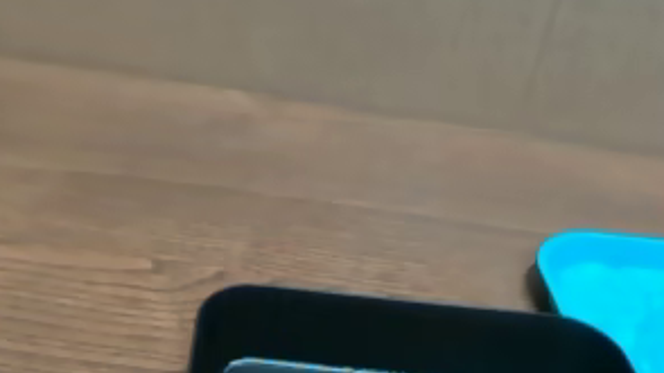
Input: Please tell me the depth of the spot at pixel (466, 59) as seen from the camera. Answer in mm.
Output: 600mm
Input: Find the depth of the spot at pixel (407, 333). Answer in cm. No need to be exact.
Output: 34cm
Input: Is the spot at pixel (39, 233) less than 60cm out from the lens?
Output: yep
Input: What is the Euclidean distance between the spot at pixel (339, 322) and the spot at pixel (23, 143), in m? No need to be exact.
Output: 0.28m
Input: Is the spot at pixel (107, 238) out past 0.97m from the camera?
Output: nope
